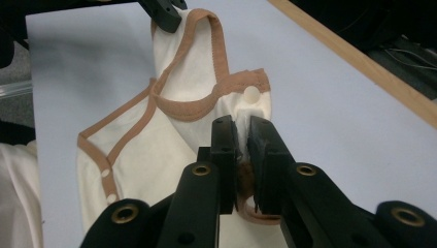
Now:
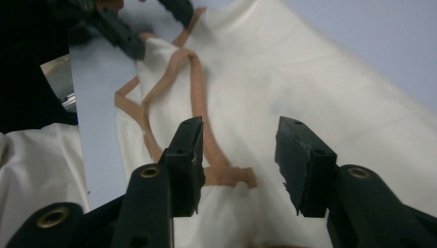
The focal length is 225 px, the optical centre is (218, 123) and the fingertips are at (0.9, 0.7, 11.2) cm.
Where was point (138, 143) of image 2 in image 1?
[96, 182]
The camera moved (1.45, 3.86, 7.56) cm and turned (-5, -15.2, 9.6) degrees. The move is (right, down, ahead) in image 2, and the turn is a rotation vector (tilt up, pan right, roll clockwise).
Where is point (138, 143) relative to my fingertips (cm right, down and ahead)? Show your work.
In image 1: (96, 182)
Lens distortion: small
With the camera's turn undone = (96, 182) rotated by (5, 15.2, -9.6) degrees = (175, 170)
Shift in x = 175 - 138 = 37 px
Pixels from centre = 175 - 218 = -43 px
Depth = (focal length × move right - pixels from centre × move ahead) / shift = (225 × 1.45 - (-43) × 7.56) / 37 = (326.25 - (-325.08)) / 37 = 651.33 / 37 = 17.6 cm
Right of the camera = (x - centre x) × depth / focal length = (138 - 218) × 17.6 / 225 = -6.3 cm
Down from the camera = (y - centre y) × depth / focal length = (143 - 123) × 17.6 / 225 = 1.6 cm
From the fingertips = (right, down, depth) - fingertips = (-6.3, 1.6, 17.6) - (0.9, 0.7, 11.2) = (-7.2, 0.9, 6.4) cm
Is that point where the fingertips would close? no
